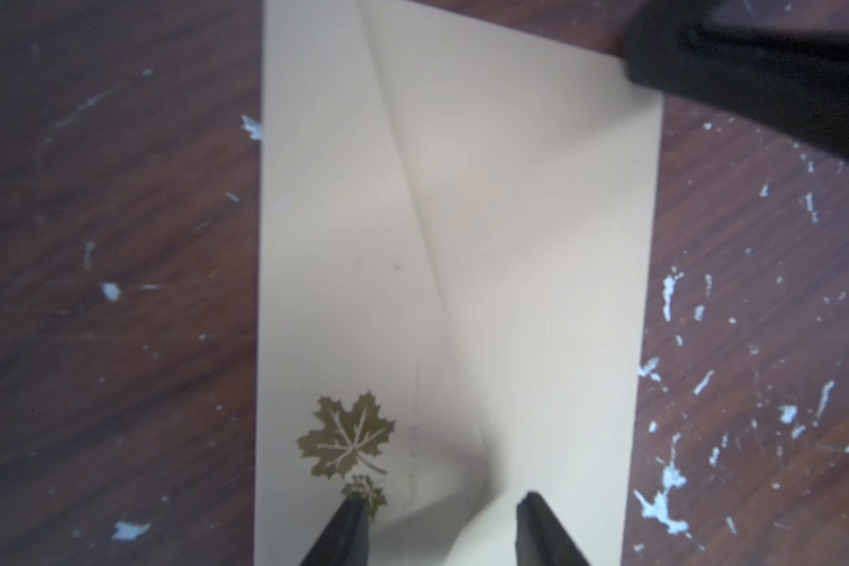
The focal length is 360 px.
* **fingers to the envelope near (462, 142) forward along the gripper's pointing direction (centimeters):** 3.7
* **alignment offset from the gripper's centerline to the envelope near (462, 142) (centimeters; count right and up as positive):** [0.6, 7.5]
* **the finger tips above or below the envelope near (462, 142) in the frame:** below
